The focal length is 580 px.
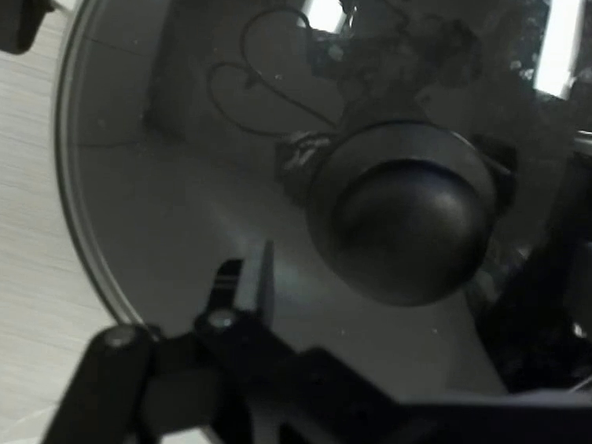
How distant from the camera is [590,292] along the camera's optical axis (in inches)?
5.98

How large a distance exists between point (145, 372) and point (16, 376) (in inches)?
13.28

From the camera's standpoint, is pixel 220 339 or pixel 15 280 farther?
pixel 15 280

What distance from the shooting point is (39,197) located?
0.34m

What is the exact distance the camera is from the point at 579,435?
0.295ft

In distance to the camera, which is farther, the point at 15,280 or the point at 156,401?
the point at 15,280

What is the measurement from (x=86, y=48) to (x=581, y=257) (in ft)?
0.54

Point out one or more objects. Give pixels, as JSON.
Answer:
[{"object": "lid", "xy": [200, 192]}]

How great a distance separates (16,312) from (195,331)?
301 mm

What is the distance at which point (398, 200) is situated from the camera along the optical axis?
0.15m

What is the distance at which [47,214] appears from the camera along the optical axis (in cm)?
34.2

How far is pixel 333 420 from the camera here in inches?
3.36

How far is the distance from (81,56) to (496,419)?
0.534 feet

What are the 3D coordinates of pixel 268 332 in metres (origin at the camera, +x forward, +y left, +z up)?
(0.114, 0.005, -0.021)

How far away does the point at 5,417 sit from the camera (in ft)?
1.33

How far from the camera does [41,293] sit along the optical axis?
36.4cm

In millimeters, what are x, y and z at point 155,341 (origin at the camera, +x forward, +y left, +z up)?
(113, 27, -23)

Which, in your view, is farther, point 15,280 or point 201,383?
point 15,280
